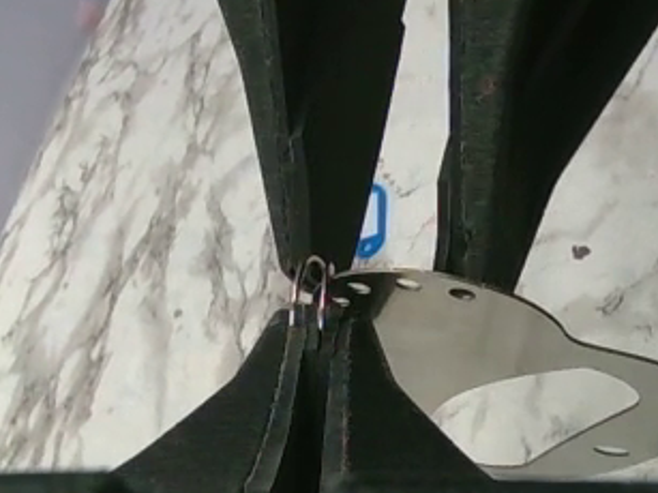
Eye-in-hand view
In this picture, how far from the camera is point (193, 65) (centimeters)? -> Approximately 71.7 cm.
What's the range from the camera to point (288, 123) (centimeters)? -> Approximately 14.2 cm.
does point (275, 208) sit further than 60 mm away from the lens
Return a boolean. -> True
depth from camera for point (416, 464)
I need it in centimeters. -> Approximately 8.3 cm.
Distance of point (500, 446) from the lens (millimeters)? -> Approximately 367 mm.
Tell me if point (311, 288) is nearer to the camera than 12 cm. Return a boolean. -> False
